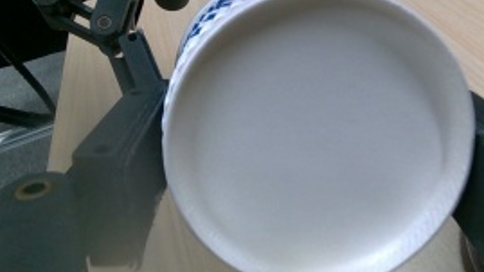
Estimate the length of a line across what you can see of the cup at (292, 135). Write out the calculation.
Real size: about 6.1 cm
Opposite edges: (164, 135), (474, 135)
Size in the image = 474 - 164 = 310 px
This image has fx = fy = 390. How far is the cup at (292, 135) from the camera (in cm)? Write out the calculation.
Depth = focal length * real size / size in the image = 390 * 6.1 / 310 = 7.7 cm
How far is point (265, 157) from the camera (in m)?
0.077
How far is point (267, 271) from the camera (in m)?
0.077
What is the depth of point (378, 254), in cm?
7.9
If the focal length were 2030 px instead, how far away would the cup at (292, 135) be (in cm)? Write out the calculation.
Depth = focal length * real size / size in the image = 2030 * 6.1 / 310 = 39.9 cm
